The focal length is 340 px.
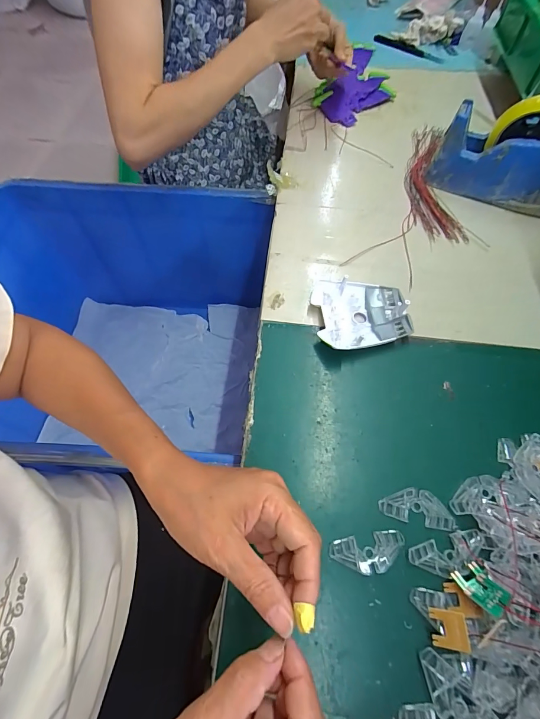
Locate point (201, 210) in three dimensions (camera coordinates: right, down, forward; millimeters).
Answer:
(-129, -279, 634)

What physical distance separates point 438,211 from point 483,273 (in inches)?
4.85

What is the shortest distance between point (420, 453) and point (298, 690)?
0.226 meters

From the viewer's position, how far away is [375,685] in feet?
0.846

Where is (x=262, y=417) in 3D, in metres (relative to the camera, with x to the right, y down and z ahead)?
(-0.008, 0.061, 0.354)

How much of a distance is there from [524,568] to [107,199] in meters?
0.772

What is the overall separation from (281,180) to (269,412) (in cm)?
36.9

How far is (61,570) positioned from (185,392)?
0.481 meters

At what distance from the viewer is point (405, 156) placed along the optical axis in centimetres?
55.4

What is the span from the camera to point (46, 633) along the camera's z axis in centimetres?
29.1

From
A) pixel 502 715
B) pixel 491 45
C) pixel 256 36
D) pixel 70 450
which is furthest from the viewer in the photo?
pixel 491 45

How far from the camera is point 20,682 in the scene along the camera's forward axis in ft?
0.880

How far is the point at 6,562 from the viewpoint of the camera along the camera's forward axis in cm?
27.5

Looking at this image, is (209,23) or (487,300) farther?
(209,23)

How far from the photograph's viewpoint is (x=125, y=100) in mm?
442

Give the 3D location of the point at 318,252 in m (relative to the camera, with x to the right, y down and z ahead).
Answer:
(0.065, -0.144, 0.458)

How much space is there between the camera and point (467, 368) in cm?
38.5

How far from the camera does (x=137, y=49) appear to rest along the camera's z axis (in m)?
0.435

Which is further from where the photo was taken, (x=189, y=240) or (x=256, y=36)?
(x=189, y=240)

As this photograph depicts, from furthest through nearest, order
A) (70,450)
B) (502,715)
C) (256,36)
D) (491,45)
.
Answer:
(491,45)
(256,36)
(70,450)
(502,715)

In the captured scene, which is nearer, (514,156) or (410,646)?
(410,646)

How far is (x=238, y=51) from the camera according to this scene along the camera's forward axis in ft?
1.470

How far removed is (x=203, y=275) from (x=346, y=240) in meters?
0.417
